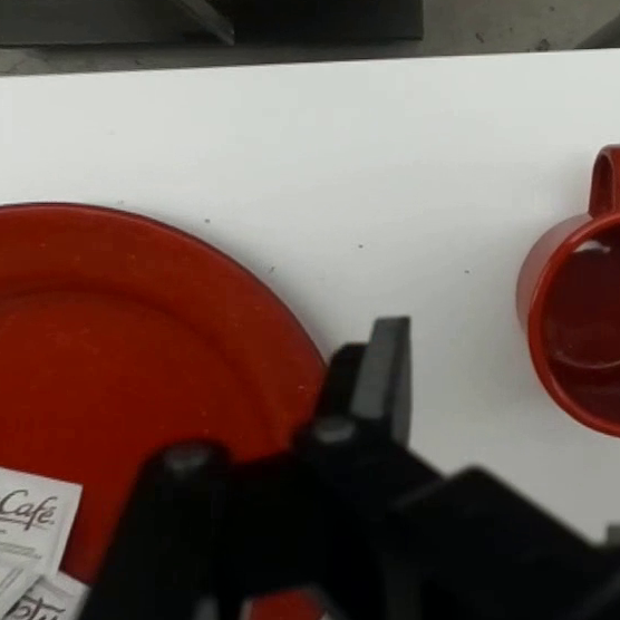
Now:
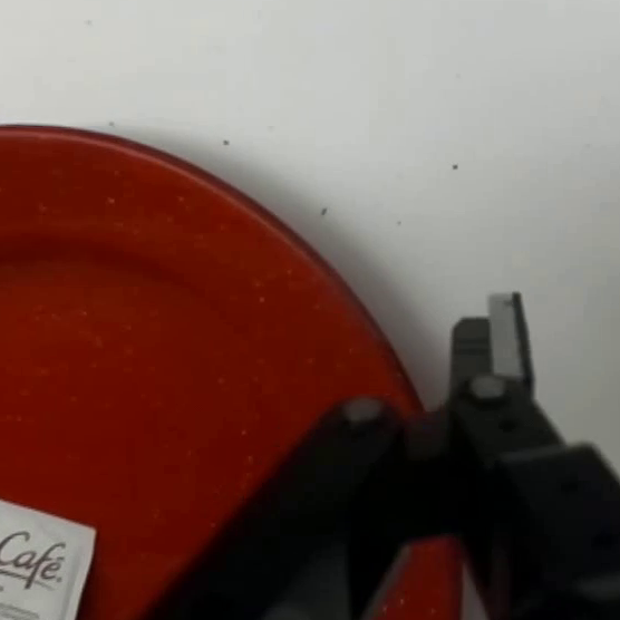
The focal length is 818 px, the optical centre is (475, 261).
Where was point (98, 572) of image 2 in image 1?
[82, 517]
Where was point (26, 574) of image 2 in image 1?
[25, 520]
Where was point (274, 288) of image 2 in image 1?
[245, 317]
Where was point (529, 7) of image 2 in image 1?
[410, 154]
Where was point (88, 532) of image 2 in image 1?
[76, 488]
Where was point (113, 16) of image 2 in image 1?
[127, 130]
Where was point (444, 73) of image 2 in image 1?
[356, 188]
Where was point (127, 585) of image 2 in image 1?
[105, 525]
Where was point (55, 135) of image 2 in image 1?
[94, 212]
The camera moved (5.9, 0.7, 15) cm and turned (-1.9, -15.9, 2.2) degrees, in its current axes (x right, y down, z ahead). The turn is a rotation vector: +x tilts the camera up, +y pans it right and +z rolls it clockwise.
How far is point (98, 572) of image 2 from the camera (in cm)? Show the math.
Same point in image 1: (82, 517)
Lens distortion: small
Corrected for the turn = (82, 517) rotated by (1.9, 15.9, -2.2) degrees = (345, 477)
Parallax in x = 345 - 98 = 247 px
Pixels from centre = 345 - 475 = -130 px
Depth = (focal length * move right - pixels from centre * move ahead) / parallax = (818 * 5.9 - (-130) * 15) / 247 = (4826.2 - (-1950)) / 247 = 6776.2 / 247 = 27.4 cm
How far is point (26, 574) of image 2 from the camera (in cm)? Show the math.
Same point in image 1: (25, 520)
Lens distortion: small
Corrected for the turn = (25, 520) rotated by (1.9, 15.9, -2.2) degrees = (298, 477)
Parallax in x = 298 - 26 = 272 px
Pixels from centre = 298 - 475 = -177 px
Depth = (focal length * move right - pixels from centre * move ahead) / parallax = (818 * 5.9 - (-177) * 15) / 272 = (4826.2 - (-2655)) / 272 = 7481.2 / 272 = 27.5 cm
